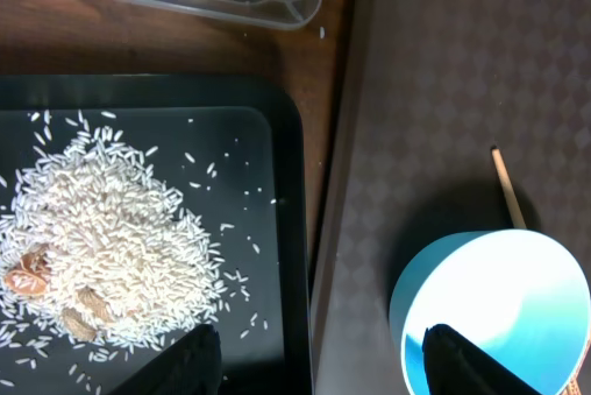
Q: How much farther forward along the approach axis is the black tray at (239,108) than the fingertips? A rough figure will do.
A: 0.13 metres more.
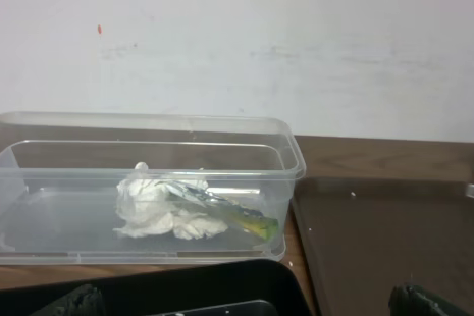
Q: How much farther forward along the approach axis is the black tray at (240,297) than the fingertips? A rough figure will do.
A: 0.14 metres more.
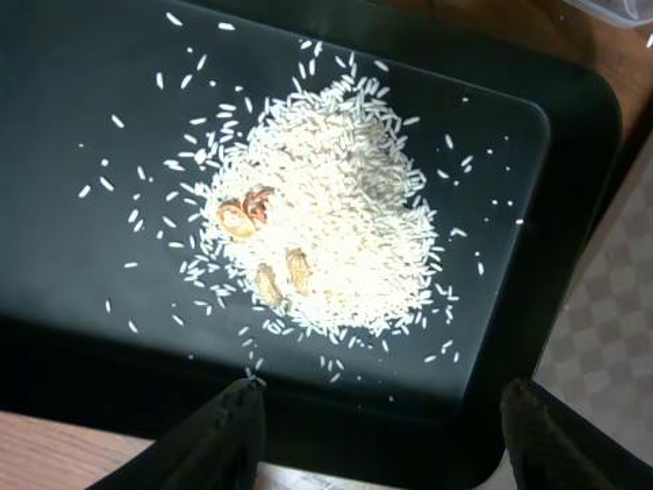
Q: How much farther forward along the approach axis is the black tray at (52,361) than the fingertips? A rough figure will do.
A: 0.09 metres more.
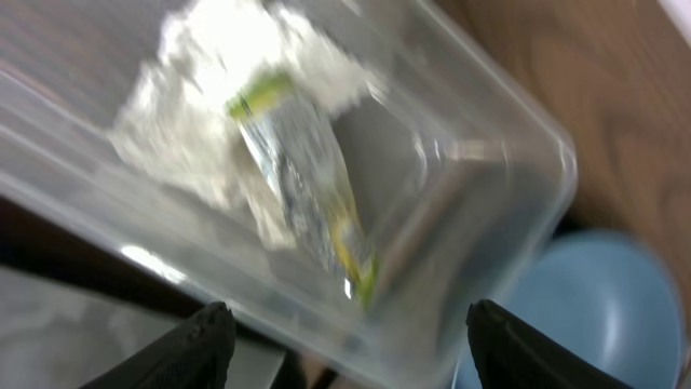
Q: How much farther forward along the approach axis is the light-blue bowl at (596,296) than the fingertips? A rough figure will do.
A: 0.15 metres more.
